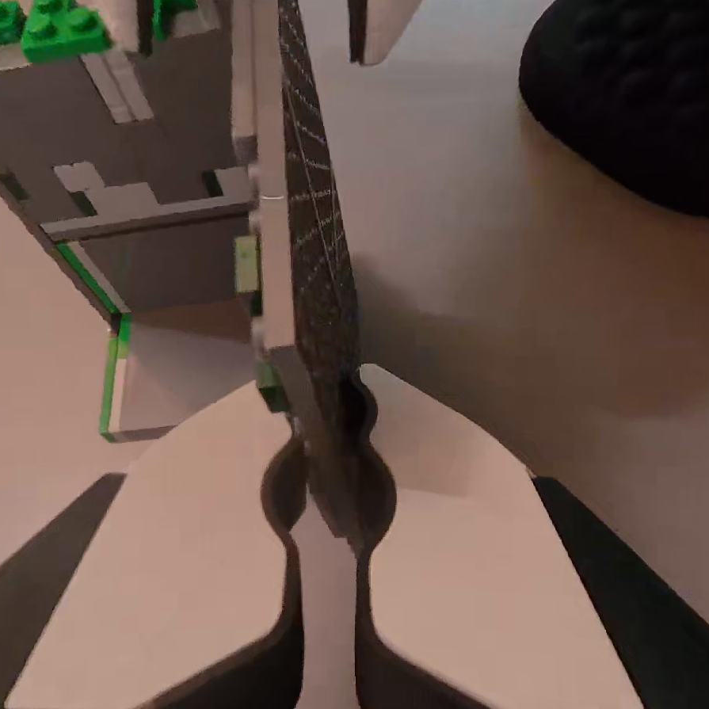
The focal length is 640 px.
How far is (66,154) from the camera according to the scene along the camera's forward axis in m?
0.146

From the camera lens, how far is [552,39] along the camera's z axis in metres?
0.257

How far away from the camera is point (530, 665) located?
6.6 cm

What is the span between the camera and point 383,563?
0.256 feet

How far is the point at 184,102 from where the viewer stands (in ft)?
0.450

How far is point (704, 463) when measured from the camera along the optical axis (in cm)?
18.4

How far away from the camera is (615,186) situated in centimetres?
24.0

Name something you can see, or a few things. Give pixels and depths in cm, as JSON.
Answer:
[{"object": "lego build", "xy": [104, 143], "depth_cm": 14.5}]
